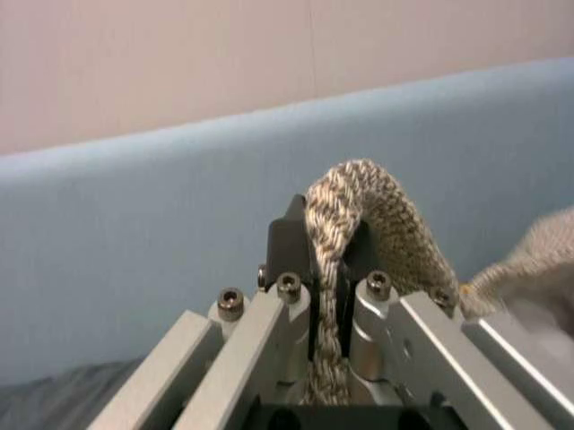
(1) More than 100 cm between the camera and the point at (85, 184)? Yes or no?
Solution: No
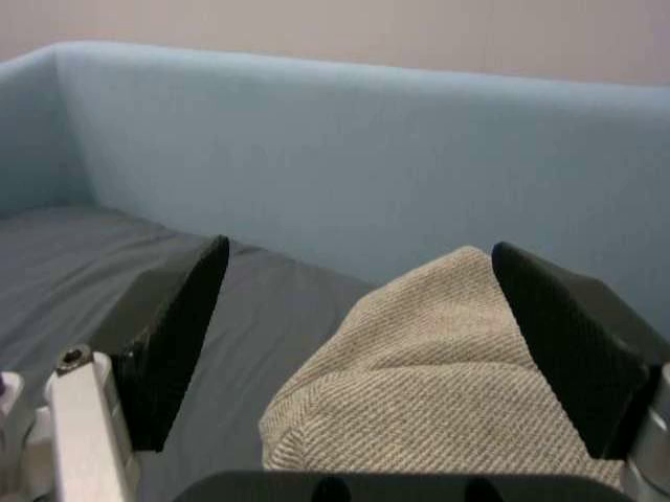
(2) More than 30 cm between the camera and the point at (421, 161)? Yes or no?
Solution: Yes
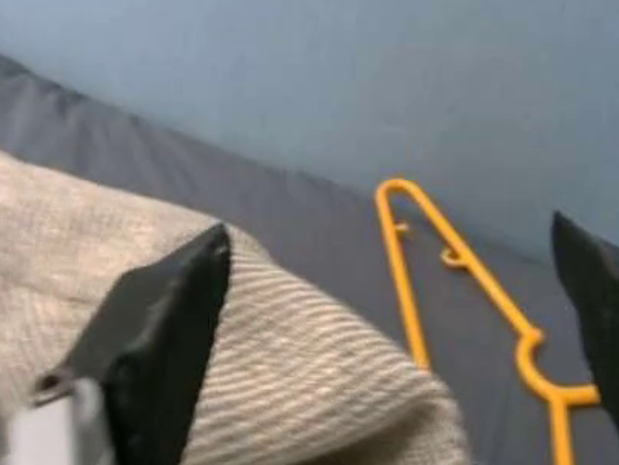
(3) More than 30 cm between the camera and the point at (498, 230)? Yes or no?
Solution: Yes
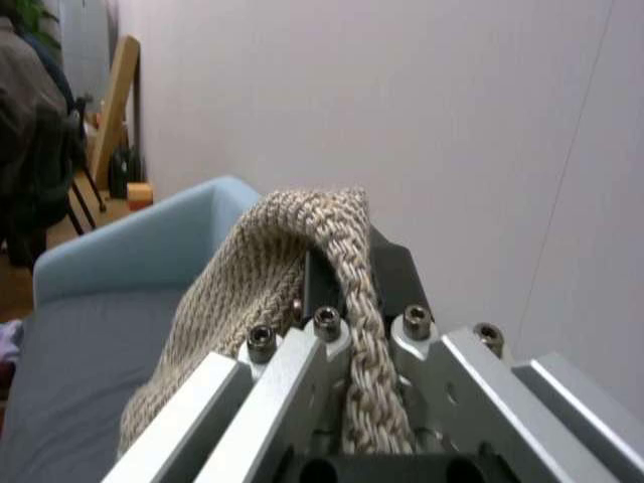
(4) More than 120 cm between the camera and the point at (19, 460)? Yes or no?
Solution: No
